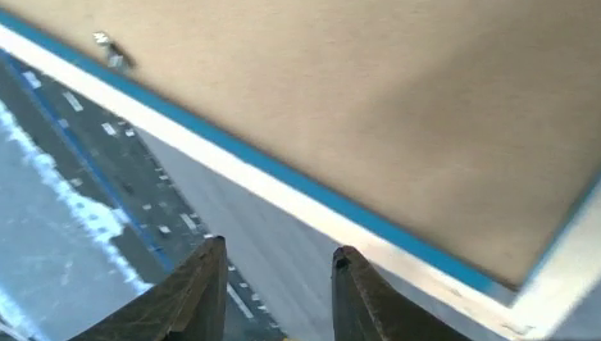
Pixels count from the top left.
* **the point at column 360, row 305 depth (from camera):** 10.0 centimetres
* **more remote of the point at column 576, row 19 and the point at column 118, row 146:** The point at column 118, row 146
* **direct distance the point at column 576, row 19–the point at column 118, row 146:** 23.9 centimetres
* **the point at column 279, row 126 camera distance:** 20.7 centimetres
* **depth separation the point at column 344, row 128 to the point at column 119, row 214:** 15.4 centimetres
